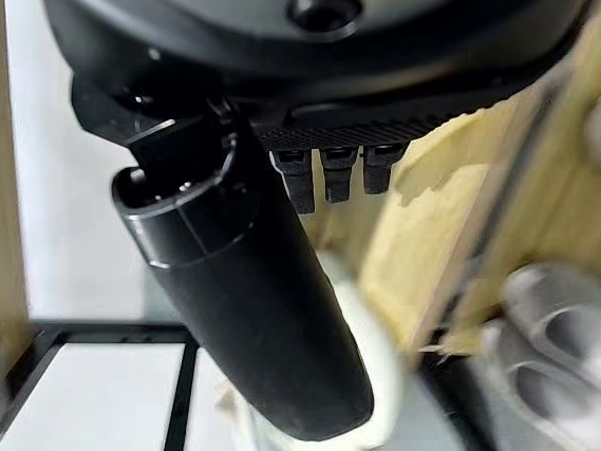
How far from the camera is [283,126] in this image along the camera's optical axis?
62mm

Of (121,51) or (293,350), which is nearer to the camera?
(121,51)

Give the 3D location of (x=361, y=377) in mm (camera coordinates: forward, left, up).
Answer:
(83, -16, -39)

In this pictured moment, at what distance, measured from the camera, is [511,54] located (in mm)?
48

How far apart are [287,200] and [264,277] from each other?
17mm

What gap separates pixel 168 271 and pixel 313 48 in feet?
0.145

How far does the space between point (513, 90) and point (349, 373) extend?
0.222 ft

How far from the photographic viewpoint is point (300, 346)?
7.1 centimetres

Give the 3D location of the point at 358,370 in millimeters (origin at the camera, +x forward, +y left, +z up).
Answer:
(81, -15, -37)

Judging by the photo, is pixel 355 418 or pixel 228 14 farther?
pixel 355 418

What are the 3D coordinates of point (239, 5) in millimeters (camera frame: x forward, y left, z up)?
(40, 8, 27)

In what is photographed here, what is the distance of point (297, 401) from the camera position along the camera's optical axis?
0.076m

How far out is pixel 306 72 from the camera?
47 millimetres

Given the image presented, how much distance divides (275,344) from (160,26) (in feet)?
0.197

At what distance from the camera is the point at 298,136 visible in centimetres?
6.9

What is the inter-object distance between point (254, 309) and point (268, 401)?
28 millimetres

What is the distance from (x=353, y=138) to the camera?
7.2 cm

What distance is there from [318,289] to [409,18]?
0.052 m

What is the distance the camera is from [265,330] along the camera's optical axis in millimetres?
67

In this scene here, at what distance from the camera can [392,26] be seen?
0.043m

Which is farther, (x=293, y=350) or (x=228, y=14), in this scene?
(x=293, y=350)
